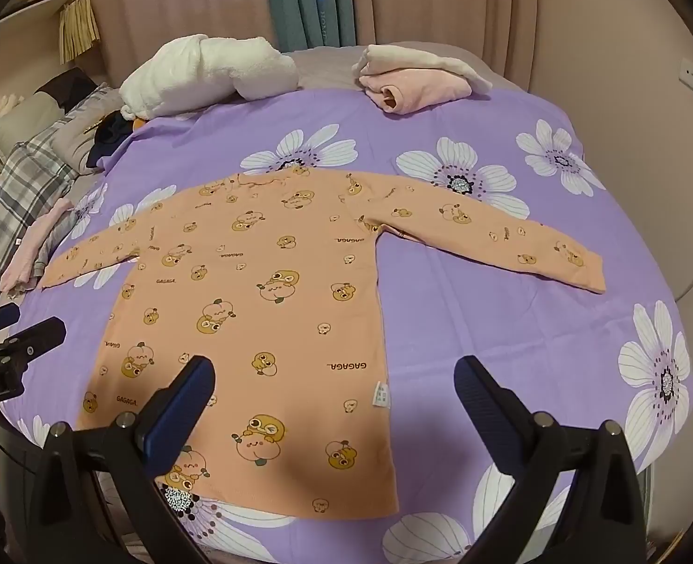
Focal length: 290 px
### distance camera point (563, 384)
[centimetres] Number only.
22.0

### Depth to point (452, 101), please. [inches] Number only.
20.1

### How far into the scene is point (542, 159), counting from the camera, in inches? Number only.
18.2

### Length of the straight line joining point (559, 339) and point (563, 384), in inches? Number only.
2.1

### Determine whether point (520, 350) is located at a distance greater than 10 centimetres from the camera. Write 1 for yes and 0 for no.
1

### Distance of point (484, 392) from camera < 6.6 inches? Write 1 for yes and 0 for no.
1

